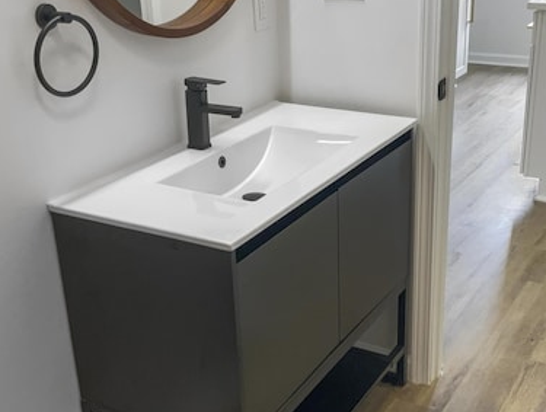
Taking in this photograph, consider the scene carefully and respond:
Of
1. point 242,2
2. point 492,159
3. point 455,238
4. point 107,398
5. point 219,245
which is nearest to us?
point 219,245

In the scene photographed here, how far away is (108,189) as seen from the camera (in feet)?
5.70

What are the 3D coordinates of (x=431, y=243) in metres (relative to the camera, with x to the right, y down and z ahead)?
(0.46, 0.11, 2.34)

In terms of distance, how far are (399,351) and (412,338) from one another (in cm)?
7

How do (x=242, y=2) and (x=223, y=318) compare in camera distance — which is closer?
(x=223, y=318)

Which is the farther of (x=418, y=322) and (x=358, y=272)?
(x=418, y=322)

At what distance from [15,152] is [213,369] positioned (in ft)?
1.84

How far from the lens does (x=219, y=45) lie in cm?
209

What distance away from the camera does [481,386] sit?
2.47 metres

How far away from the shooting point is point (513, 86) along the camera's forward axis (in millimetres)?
5977

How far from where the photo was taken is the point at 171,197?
1.69 m

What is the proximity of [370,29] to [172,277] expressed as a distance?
0.99m

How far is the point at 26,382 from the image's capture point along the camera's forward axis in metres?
1.70

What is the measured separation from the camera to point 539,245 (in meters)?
3.44

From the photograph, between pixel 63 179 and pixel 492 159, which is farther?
pixel 492 159

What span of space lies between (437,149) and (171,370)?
39.2 inches

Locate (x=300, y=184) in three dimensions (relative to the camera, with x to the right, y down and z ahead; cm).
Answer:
(6, -5, 172)

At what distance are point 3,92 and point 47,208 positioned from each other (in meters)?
0.26

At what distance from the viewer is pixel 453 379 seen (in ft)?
8.23

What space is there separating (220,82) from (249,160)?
238 millimetres

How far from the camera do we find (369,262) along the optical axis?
6.70 feet

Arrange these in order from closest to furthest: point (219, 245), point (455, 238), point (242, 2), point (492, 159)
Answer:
point (219, 245), point (242, 2), point (455, 238), point (492, 159)

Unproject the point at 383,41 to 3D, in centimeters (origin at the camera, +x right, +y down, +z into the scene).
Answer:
(29, -44, 218)
